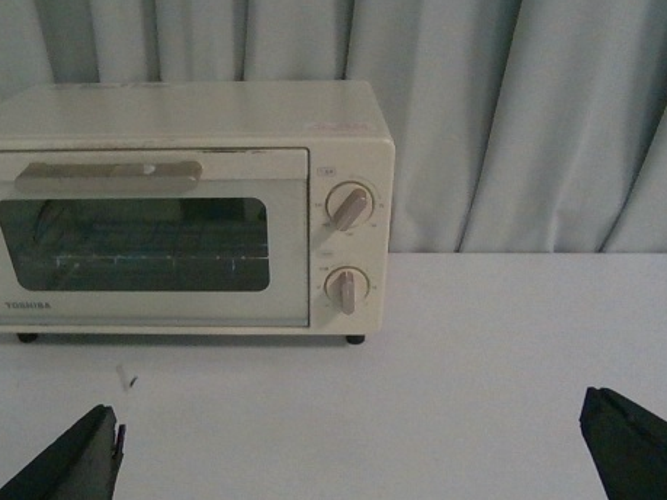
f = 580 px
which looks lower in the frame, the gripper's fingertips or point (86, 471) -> point (86, 471)
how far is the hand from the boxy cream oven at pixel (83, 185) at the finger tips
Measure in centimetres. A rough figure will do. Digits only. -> 33
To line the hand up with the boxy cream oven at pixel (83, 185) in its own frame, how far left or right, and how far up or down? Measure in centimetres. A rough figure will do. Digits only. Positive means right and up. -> [-14, -7]
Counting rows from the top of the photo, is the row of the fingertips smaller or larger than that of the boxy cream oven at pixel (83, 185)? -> larger
